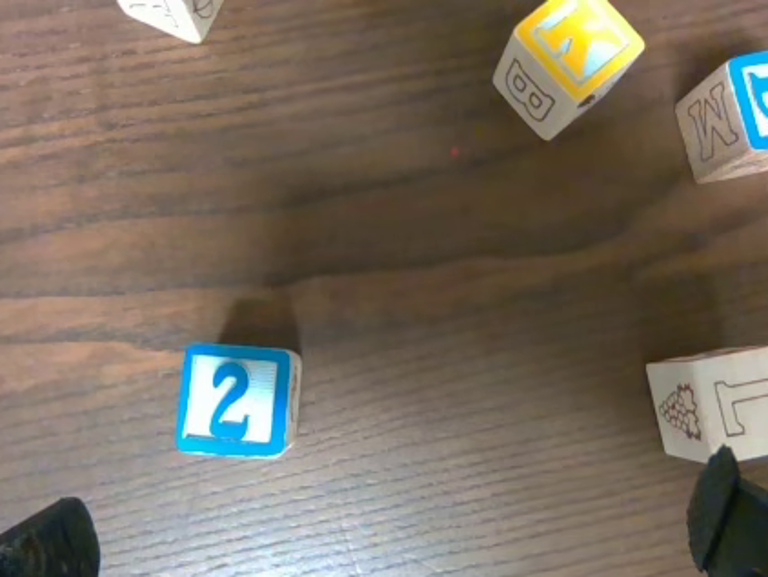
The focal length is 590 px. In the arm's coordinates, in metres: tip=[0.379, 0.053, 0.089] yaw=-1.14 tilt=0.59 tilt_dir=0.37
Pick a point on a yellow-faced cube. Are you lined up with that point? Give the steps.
Yellow-faced cube: pixel (576, 46)
Going straight down, the gripper lands at: (370, 480)
Gap right in the picture ≈ 0.061 m
Gap up in the picture ≈ 0.132 m
Picture right, in the arm's axes = (cos(yaw), sin(yaw)) = (cos(-1.14), sin(-1.14)) = (0.418, -0.909)
Picture up, in the arm's axes = (-sin(yaw), cos(yaw)) = (0.909, 0.418)
Move = gap right × picture right + gap up × picture up = 0.061 × (0.418, -0.909) + 0.132 × (0.909, 0.418) = (0.145, 0.000) m
Target = tip + move = (0.379, 0.053) + (0.145, 0.000) = (0.524, 0.053) m
Distance to move = √(0.145² + 0.000²) = 0.145 m
Lined up (within 0.02 m)? 0.145 ≥ 0.02, so no
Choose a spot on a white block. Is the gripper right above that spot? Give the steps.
White block: pixel (725, 392)
Going straight down, the gripper lands at: (370, 480)
Gap right in the picture ≈ 0.102 m
Gap up in the picture ≈ 0.028 m
Picture right, in the arm's axes = (cos(yaw), sin(yaw)) = (cos(-1.14), sin(-1.14)) = (0.418, -0.909)
Picture up, in the arm's axes = (-sin(yaw), cos(yaw)) = (0.909, 0.418)
Move = gap right × picture right + gap up × picture up = 0.102 × (0.418, -0.909) + 0.028 × (0.909, 0.418) = (0.068, -0.081) m
Target = tip + move = (0.379, 0.053) + (0.068, -0.081) = (0.447, -0.028) m
Distance to move = √(0.068² + (-0.081)²) = 0.106 m
Lined up (within 0.02 m)? 0.106 ≥ 0.02, so no
